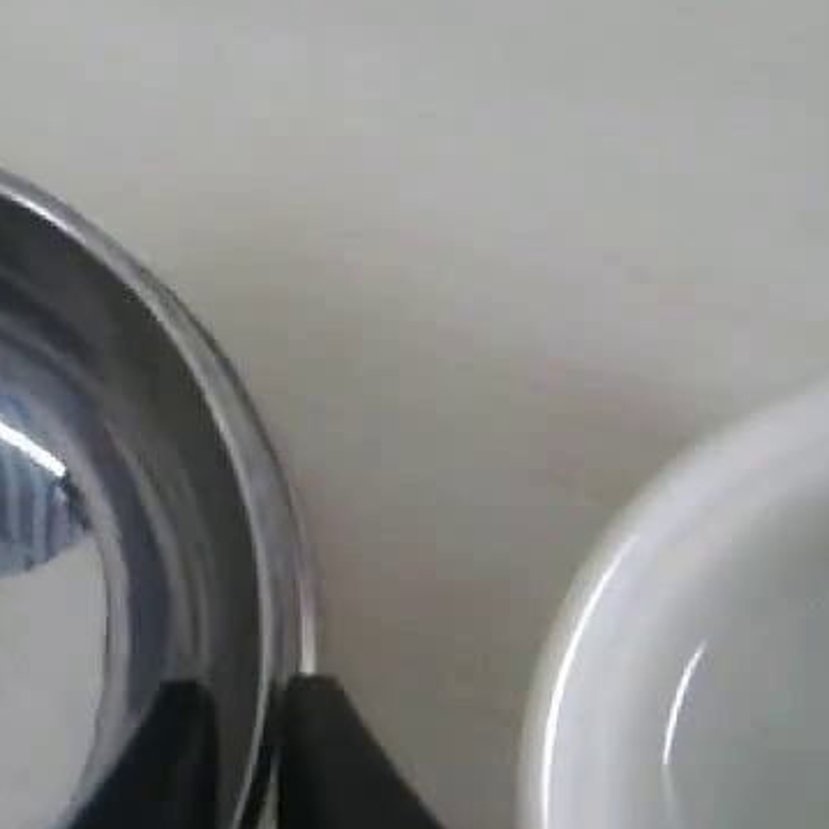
What is the fingertip distance to the white bowl at 783,712? 11.9 centimetres
